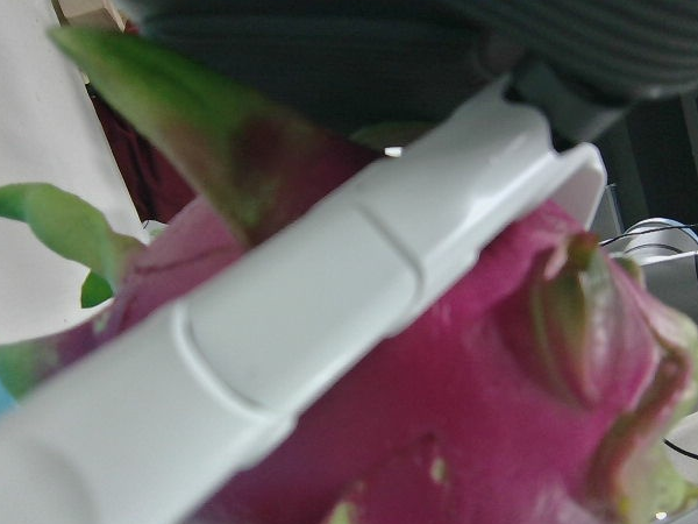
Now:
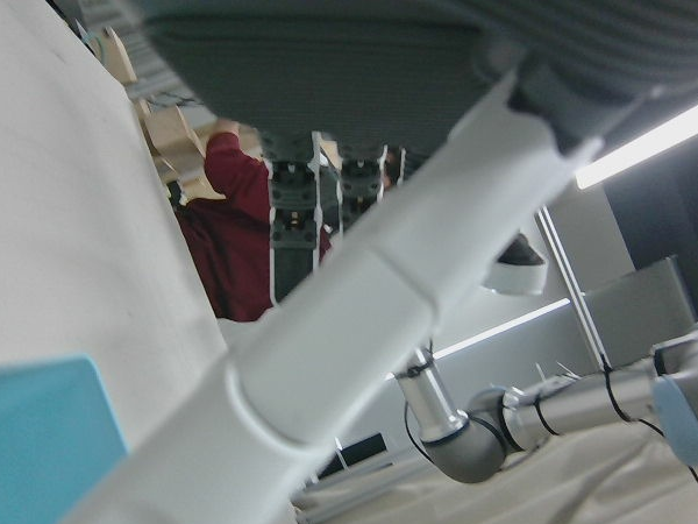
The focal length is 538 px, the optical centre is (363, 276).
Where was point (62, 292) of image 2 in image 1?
out of view
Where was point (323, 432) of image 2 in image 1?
on the gripper
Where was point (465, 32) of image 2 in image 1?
on the gripper
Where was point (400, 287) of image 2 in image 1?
moved
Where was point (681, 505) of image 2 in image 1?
hidden
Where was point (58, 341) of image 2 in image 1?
out of view
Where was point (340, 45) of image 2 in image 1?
moved
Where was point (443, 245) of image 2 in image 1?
moved
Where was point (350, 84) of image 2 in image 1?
moved
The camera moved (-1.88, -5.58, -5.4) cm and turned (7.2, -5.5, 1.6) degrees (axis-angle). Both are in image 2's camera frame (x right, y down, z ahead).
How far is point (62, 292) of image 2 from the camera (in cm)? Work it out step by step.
Match in image 1: out of view, so can't triangulate
Depth by eye ≈ 59.5 cm
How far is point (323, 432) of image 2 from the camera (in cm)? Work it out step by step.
Match in image 1: it moves with the camera, so can't triangulate
Depth by eye ≈ 7.0 cm
